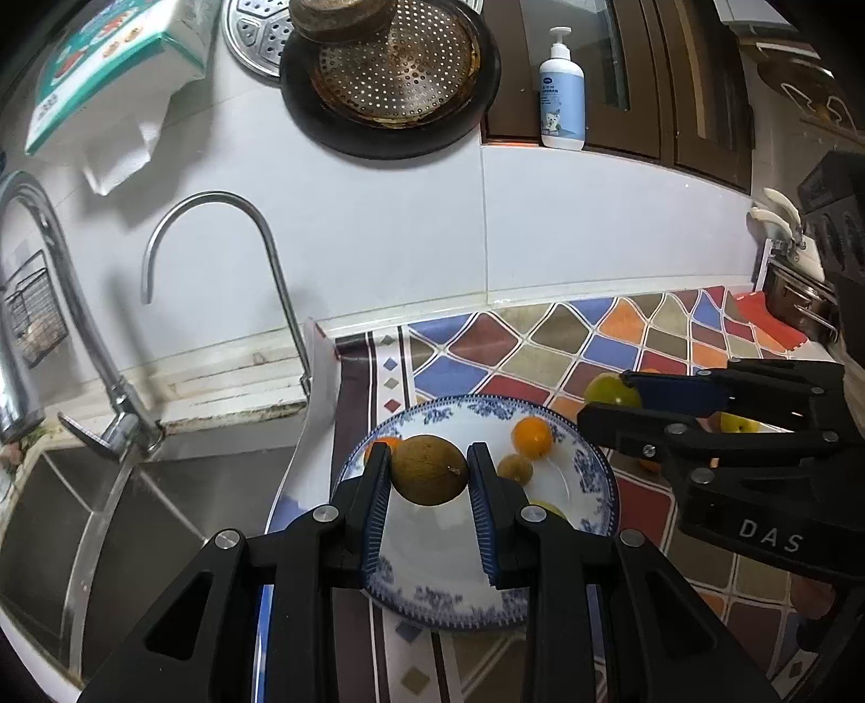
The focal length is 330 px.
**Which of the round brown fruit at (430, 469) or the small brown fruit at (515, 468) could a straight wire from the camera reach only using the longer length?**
The small brown fruit

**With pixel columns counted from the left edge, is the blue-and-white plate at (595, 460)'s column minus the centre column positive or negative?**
Positive

